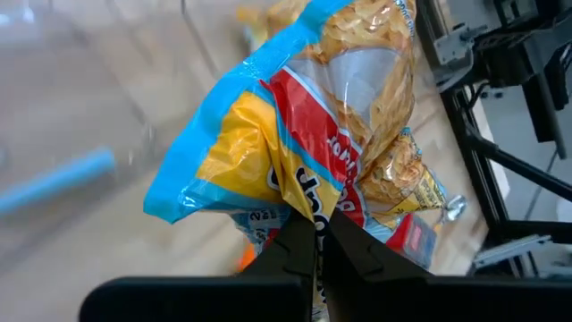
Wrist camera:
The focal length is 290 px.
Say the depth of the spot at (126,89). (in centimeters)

Approximately 26.3 centimeters

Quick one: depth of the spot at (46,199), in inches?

Approximately 8.7 inches

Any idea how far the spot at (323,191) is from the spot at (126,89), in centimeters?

Approximately 24.9 centimeters

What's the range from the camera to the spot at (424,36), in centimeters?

Approximately 57.8 centimeters

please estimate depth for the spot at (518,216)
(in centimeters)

Approximately 69.8 centimeters

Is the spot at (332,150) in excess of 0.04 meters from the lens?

Yes

